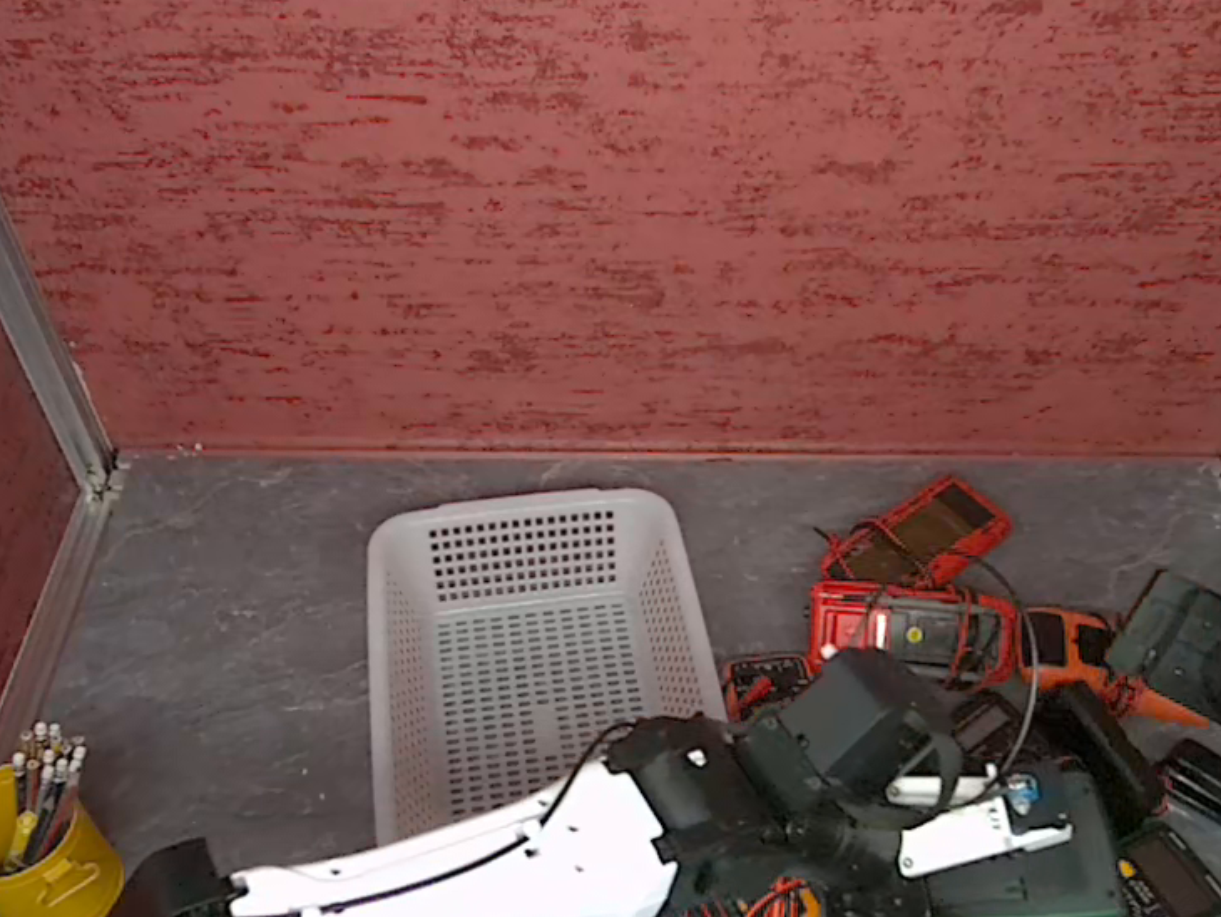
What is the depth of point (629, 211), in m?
1.044
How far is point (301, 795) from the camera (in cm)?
99.0
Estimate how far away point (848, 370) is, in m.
1.184
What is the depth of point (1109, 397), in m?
1.217
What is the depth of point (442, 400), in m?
1.207
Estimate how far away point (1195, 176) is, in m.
1.024
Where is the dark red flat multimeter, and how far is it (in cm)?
(925, 537), 113.2 cm
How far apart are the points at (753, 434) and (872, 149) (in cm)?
33.3
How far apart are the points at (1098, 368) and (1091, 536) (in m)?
0.166
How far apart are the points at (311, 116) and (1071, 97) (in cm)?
60.6
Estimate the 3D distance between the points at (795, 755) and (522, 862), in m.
0.151
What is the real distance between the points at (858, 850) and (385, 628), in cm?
47.1
